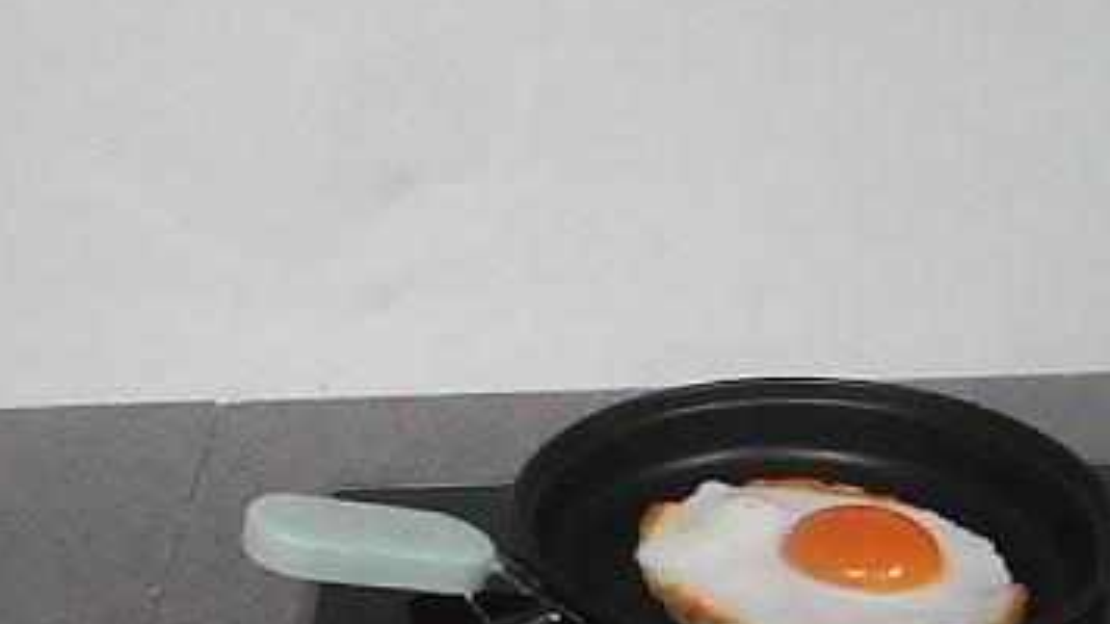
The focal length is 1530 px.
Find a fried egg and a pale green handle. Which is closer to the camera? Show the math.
Fried egg: at (799, 566), depth: about 42.7 cm
Pale green handle: at (328, 541), depth: about 36.7 cm
Comparison: 36.7 < 42.7
Closer: pale green handle
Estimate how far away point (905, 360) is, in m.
0.724
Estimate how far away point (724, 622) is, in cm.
40.6
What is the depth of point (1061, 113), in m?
0.667
